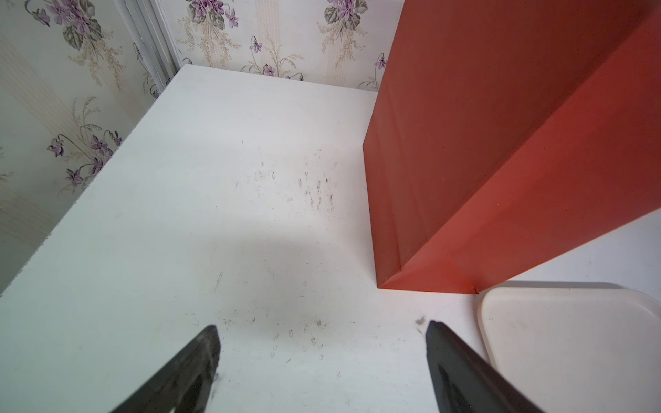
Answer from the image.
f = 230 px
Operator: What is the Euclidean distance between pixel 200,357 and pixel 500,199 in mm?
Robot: ~151 millimeters
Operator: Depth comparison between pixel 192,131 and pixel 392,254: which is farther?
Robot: pixel 192,131
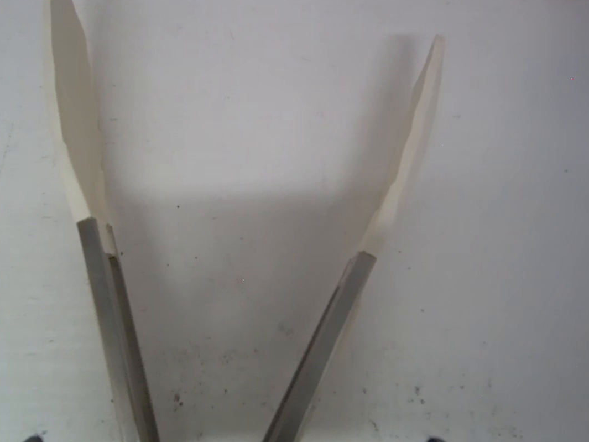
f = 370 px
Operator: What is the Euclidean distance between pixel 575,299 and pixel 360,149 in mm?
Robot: ~109 millimeters
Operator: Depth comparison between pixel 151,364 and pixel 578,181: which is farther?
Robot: pixel 578,181
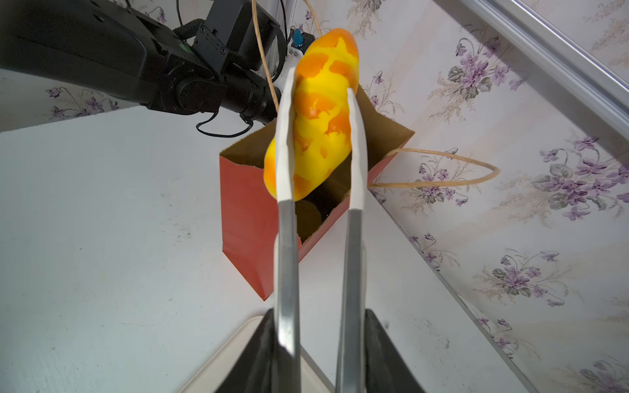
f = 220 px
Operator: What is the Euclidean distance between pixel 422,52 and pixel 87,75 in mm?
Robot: ~474 millimeters
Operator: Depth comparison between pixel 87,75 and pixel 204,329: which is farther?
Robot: pixel 204,329
